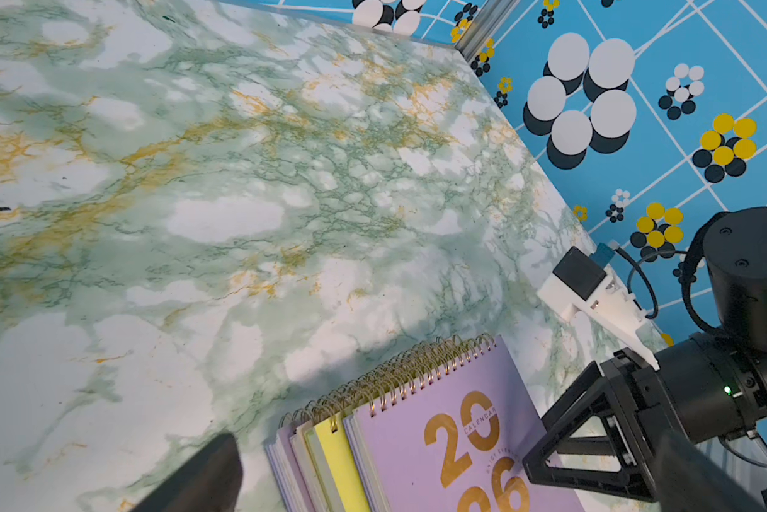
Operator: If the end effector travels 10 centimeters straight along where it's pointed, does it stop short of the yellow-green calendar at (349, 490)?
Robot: Nope
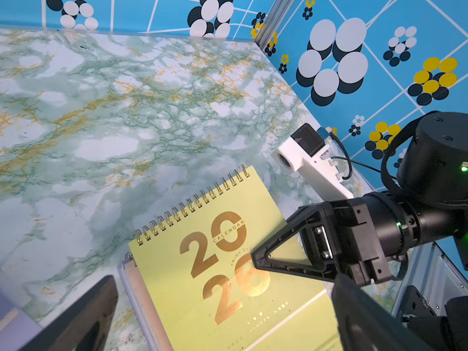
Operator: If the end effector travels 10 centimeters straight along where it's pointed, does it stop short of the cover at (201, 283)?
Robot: Nope
